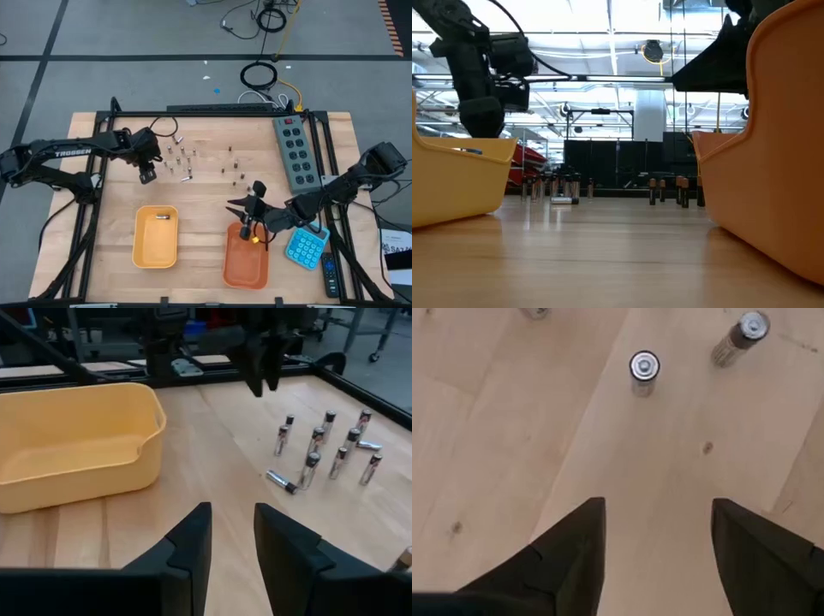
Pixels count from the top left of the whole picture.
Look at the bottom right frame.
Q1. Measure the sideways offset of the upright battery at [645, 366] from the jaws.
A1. left by 0.2 inches

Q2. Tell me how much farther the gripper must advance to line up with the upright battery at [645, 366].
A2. around 1.2 inches

